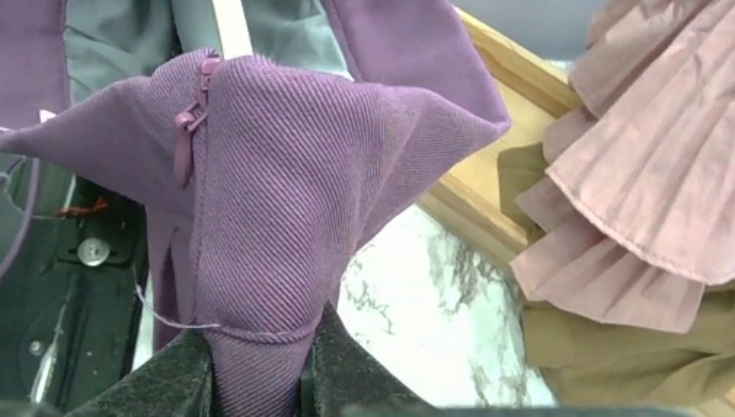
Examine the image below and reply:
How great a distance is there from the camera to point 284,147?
0.323 feet

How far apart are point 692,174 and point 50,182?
0.556 meters

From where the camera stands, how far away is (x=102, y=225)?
0.582 metres

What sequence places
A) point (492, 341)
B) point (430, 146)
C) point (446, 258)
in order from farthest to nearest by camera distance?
point (446, 258) → point (492, 341) → point (430, 146)

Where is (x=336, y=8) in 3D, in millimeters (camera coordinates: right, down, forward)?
(-10, -61, 194)

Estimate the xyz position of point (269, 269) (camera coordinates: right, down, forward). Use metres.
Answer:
(-0.016, 0.010, 0.100)

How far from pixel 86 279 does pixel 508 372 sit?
38.6 cm

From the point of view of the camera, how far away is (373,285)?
59.7cm

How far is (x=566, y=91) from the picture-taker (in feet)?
2.407

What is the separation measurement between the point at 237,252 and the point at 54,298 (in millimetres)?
511

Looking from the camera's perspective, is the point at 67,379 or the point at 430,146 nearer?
the point at 430,146

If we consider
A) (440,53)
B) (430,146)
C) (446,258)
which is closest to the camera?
(430,146)

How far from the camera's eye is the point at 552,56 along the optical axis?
887 mm

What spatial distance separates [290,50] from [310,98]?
3.85 inches

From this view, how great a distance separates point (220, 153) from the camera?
0.327ft

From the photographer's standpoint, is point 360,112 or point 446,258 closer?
point 360,112

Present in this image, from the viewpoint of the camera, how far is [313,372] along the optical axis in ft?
0.308

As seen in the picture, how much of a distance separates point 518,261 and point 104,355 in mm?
345

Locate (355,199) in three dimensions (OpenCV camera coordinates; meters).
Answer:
(-0.002, -0.002, 0.107)

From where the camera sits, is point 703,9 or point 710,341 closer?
point 703,9

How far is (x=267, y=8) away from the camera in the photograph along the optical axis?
7.47 inches

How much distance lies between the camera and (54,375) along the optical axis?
0.495m

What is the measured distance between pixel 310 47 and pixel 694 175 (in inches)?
8.96
